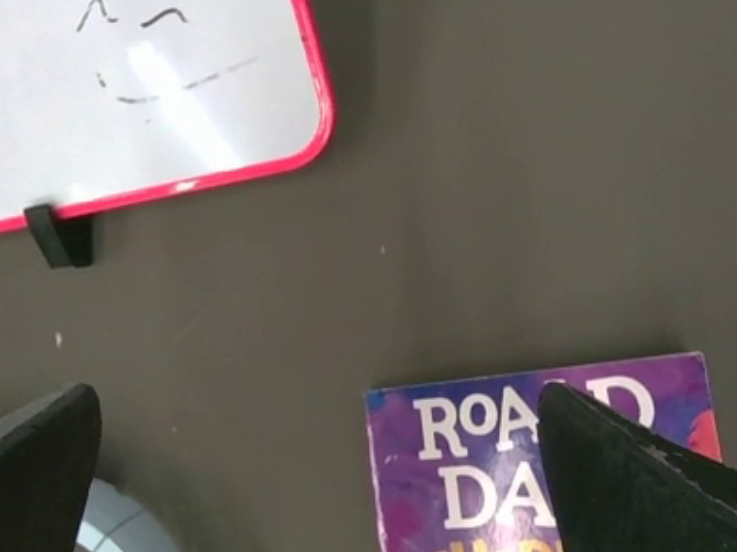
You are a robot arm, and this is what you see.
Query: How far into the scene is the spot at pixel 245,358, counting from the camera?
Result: Roughly 33.0 centimetres from the viewpoint.
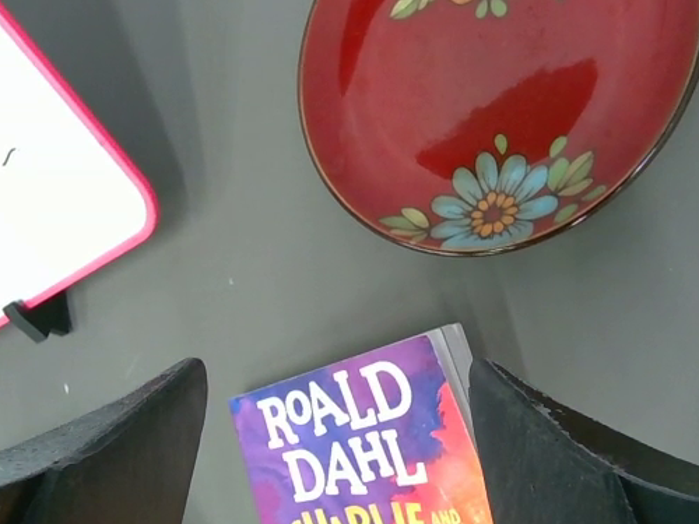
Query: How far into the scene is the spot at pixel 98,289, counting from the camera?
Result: Roughly 35.2 centimetres from the viewpoint.
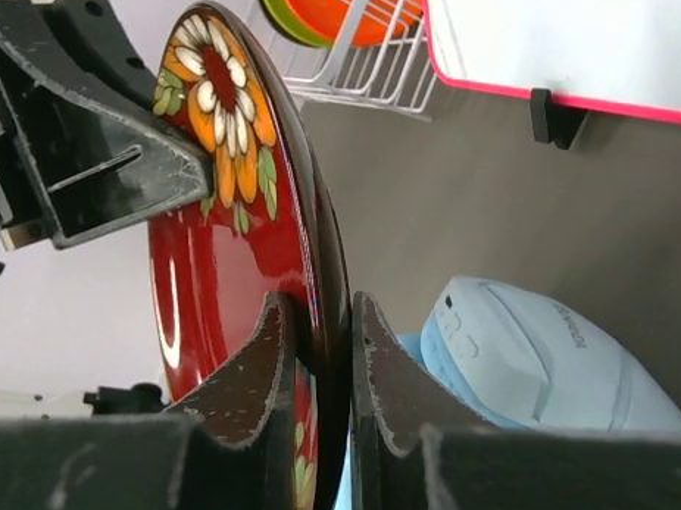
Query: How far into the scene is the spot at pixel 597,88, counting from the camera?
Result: Roughly 28.7 centimetres from the viewpoint.
